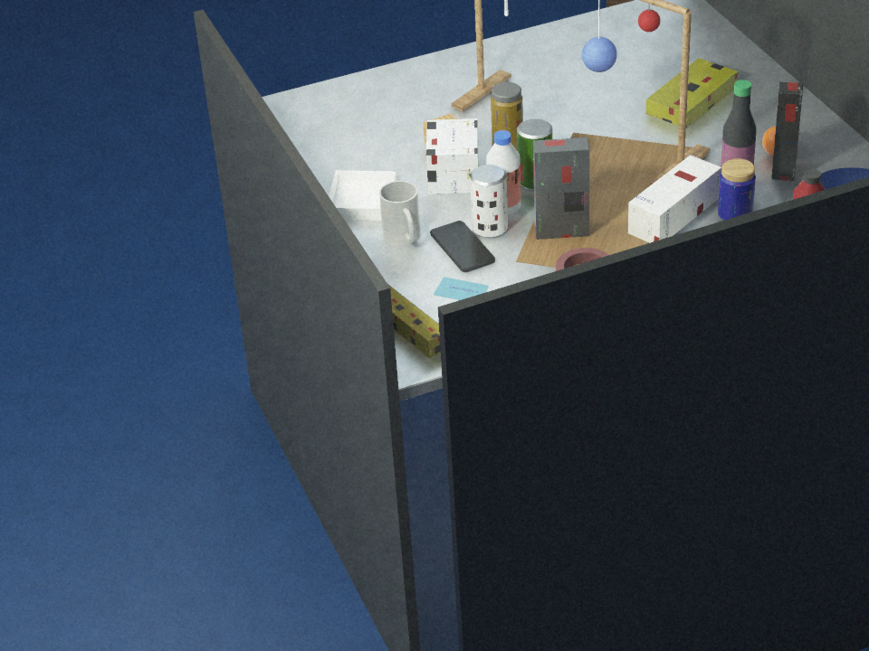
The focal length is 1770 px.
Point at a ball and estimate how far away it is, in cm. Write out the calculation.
Position in the image: (599, 54)
Edges: (582, 54), (616, 54)
Span in pixels = 616 - 582 = 34 px
Physical span: about 6.4 cm
Depth = focal length * physical span / span in pixels = 1770 * 6.4 / 34 = 333.2 cm
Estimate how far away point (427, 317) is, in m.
3.003
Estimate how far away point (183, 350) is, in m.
4.245
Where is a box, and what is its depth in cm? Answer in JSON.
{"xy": [787, 130], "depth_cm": 326.1}
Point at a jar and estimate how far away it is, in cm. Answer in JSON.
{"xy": [506, 109], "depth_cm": 335.9}
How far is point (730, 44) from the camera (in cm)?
372.4
